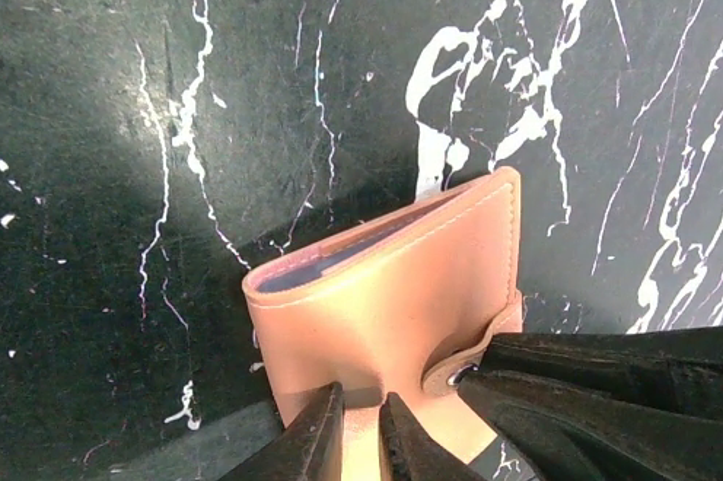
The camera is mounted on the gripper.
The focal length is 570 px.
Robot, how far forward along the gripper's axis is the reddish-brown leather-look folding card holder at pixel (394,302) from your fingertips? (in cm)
1.0 centimetres
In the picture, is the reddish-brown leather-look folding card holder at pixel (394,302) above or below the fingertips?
Above
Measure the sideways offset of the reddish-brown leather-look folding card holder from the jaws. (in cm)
Right by 0.9 centimetres
